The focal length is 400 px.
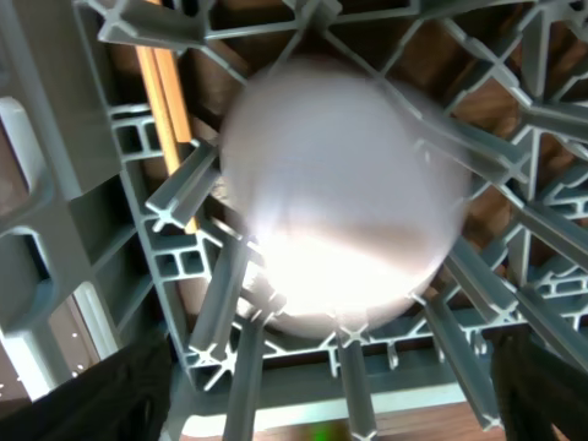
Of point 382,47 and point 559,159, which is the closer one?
point 382,47

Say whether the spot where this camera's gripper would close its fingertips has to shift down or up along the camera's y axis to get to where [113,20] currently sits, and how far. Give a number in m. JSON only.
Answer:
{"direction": "up", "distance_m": 0.084}

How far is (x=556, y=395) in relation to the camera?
0.213 feet

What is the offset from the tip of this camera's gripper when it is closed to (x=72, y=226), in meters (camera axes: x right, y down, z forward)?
(-0.090, -0.032, 0.061)

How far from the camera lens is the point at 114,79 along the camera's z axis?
0.191 meters

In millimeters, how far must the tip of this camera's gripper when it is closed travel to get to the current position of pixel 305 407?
161

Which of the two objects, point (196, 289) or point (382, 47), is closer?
point (382, 47)

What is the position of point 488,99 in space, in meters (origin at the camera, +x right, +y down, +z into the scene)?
(0.096, -0.060, 0.190)

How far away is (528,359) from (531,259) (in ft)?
0.559

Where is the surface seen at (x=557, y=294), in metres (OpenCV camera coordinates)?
(0.153, 0.043, 0.218)

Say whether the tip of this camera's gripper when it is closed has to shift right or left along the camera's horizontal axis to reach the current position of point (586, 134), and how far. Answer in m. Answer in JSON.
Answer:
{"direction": "right", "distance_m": 0.109}

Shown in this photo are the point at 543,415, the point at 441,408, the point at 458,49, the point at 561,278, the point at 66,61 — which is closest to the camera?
the point at 543,415

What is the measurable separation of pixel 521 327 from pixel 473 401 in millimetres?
83

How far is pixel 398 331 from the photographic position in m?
0.231

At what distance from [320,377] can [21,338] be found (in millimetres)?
167

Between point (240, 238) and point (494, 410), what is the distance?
0.140 metres

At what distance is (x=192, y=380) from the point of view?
0.245m

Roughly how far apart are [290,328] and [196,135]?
122 mm

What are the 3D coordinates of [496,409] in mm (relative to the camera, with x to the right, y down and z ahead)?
(82, 76, 154)

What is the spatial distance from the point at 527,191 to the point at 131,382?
0.198 m

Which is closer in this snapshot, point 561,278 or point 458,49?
point 458,49

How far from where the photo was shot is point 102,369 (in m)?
0.075

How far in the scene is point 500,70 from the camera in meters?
0.168

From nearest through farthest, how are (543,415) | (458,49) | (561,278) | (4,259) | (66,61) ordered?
1. (543,415)
2. (4,259)
3. (66,61)
4. (458,49)
5. (561,278)

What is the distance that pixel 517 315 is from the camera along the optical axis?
22.0 cm

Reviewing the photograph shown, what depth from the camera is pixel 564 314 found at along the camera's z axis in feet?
0.732

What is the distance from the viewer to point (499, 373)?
0.087 metres
